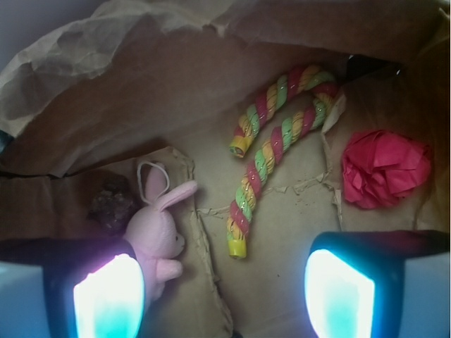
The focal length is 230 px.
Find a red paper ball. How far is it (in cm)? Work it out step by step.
Position in the image: (383, 170)
Edges: (342, 171), (431, 165)
Size in pixels = sqrt((431 - 342)**2 + (171 - 165)**2) = 89 px
Actual size ~ 5.3 cm
Depth = focal length * actual size / size in pixels = 230 * 5.3 / 89 = 13.7 cm
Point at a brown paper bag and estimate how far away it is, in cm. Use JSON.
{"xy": [141, 77], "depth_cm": 13.3}
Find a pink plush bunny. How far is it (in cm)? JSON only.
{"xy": [158, 233], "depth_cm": 15.4}
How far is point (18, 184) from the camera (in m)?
0.128
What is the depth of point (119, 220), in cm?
16.4
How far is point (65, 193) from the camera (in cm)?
18.1
